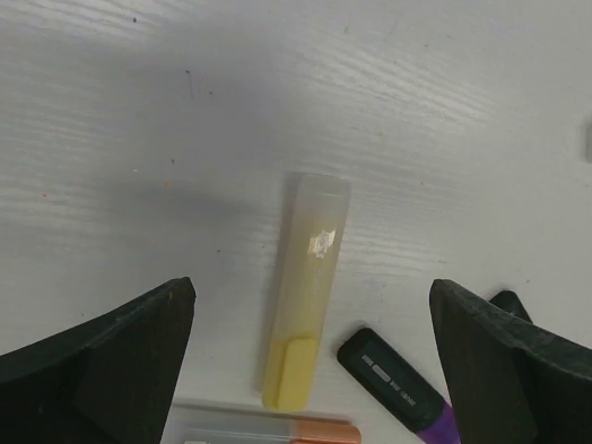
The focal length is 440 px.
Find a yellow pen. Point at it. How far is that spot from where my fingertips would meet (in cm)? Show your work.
Where the fingertips would meet: at (311, 287), depth ≈ 14.9 cm
Yellow pen: at (323, 196), depth ≈ 19.5 cm
Ahead = object depth − fingertip depth = 19.5 − 14.9 = 4.6 cm
Right of the fingertips ≈ 0.4 cm
Down from the fingertips ≈ -3.5 cm
Distance = √(ahead² + right² + down²) = √(4.6² + 0.4² + (-3.5)²) = 5.8 cm
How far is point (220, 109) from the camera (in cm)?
16.8
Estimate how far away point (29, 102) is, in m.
0.15
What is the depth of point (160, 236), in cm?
17.9
